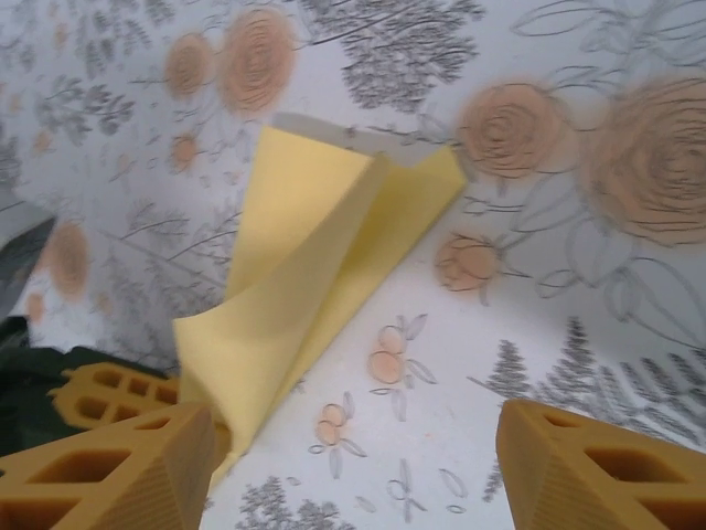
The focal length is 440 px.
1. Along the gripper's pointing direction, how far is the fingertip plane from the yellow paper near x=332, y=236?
About 4.0 centimeters, forward only.
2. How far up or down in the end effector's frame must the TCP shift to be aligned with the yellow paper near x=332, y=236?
Shift 2.7 centimeters up.
